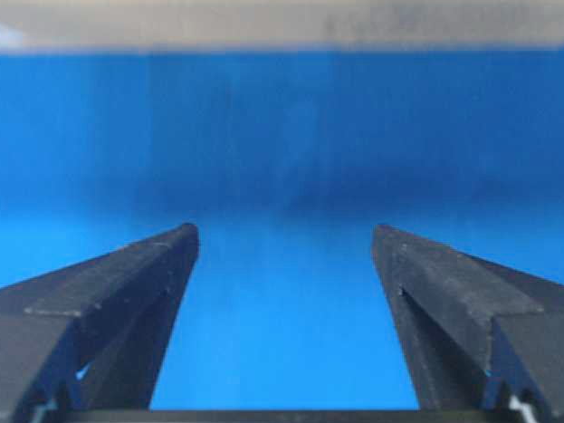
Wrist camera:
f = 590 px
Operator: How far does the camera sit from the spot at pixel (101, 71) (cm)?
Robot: 19 cm
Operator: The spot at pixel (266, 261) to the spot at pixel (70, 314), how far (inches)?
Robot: 5 in
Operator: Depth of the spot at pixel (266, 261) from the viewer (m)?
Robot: 0.20 m
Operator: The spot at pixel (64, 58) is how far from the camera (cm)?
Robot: 19 cm
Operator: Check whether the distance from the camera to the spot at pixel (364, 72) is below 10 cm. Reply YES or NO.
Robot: NO
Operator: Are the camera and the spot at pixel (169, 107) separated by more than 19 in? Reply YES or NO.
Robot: NO
